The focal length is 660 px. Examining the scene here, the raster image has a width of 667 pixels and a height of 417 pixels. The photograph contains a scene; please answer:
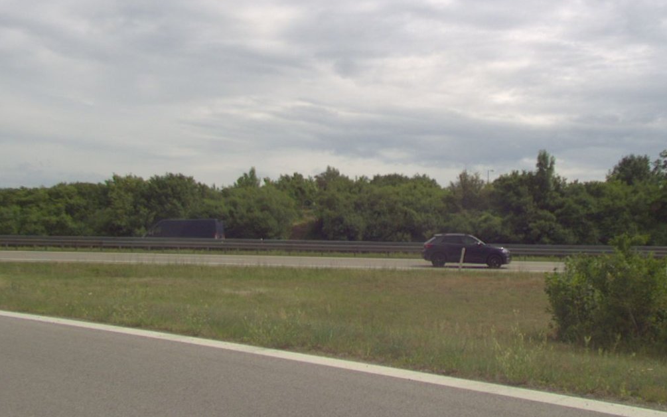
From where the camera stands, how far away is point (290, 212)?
6243cm

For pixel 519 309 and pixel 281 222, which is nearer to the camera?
pixel 519 309

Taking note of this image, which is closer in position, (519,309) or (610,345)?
(610,345)

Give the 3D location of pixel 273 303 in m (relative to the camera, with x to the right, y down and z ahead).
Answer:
(-1.62, 2.51, 18.04)

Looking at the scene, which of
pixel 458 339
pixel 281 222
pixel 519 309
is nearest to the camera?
pixel 458 339

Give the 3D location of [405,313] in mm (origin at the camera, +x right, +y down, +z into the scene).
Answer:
(2021, 2854, 18340)

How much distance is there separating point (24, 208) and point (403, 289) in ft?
177

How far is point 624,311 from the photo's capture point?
42.2 ft

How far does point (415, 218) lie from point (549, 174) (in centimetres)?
1287

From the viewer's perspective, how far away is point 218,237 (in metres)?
49.7

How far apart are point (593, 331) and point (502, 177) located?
50552 mm

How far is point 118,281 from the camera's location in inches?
961

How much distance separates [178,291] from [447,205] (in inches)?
1673

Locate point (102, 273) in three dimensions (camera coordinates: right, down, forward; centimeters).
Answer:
(-951, 264, 2771)

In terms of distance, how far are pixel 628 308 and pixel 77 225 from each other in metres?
58.8

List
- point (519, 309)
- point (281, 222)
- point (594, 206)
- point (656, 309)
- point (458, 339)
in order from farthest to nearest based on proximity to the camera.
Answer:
1. point (281, 222)
2. point (594, 206)
3. point (519, 309)
4. point (458, 339)
5. point (656, 309)

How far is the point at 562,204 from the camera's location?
5821cm

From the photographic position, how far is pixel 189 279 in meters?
26.2

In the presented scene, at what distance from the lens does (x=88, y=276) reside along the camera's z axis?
27251 mm

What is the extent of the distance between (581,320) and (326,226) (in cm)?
4469

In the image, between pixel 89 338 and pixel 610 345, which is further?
pixel 610 345

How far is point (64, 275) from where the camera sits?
89.4ft

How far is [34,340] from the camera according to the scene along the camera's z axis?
9.20 meters
